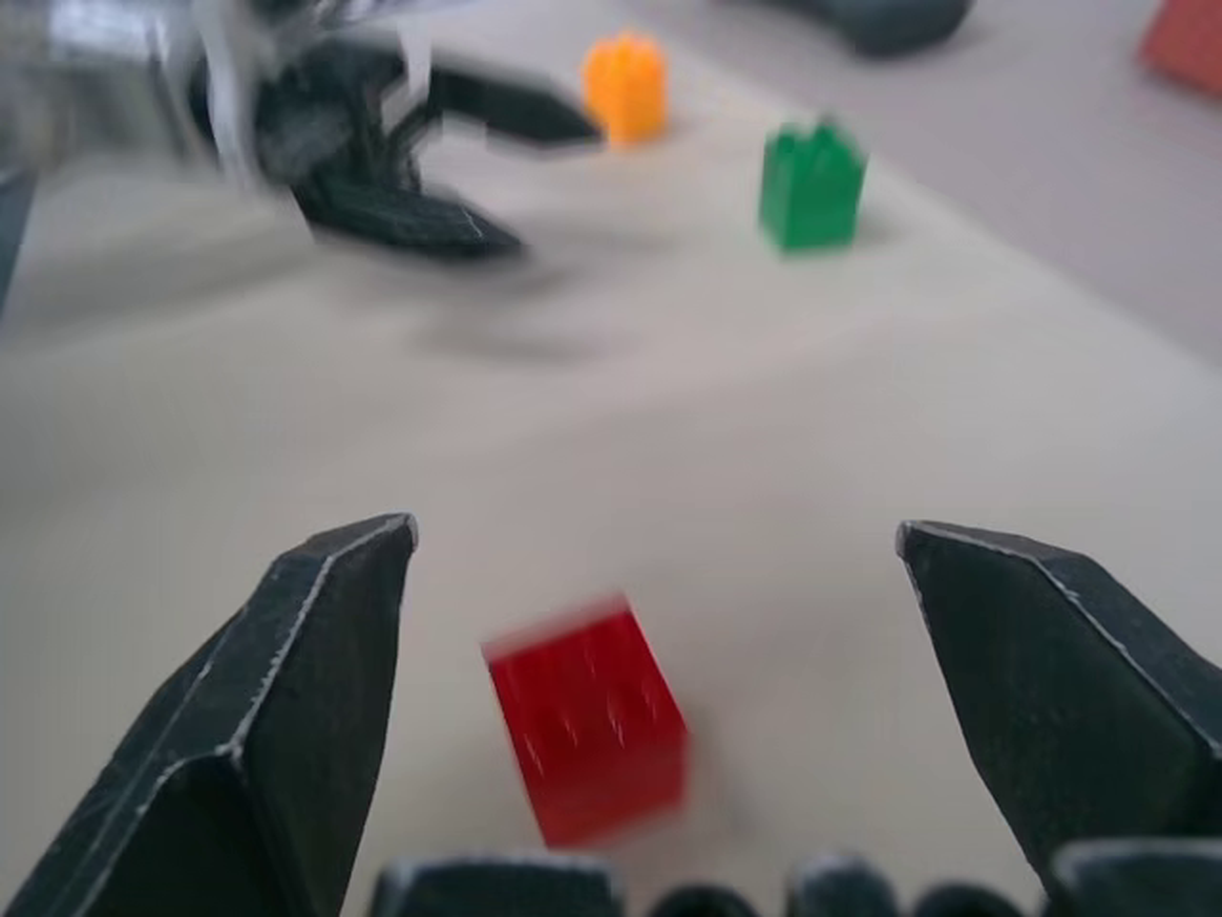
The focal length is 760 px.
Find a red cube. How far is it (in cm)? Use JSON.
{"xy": [589, 742], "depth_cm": 13.7}
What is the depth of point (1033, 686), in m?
0.075
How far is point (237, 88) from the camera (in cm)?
25.1
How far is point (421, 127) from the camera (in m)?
0.300
